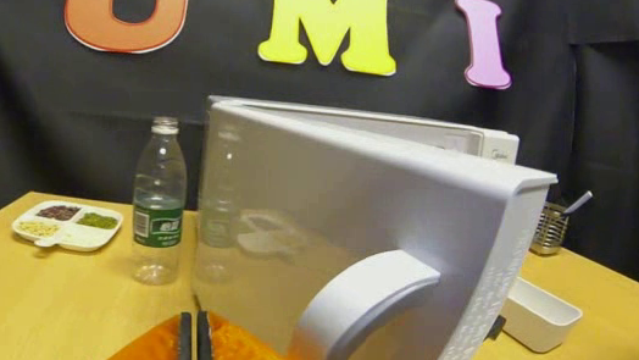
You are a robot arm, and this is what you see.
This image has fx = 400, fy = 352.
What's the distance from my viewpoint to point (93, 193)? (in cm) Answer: 69.7 cm.
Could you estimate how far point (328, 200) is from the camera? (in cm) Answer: 18.4 cm.
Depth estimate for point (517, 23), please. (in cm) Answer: 98.7 cm.
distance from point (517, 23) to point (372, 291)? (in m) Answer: 1.185 m.
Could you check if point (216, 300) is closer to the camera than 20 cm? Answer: No.
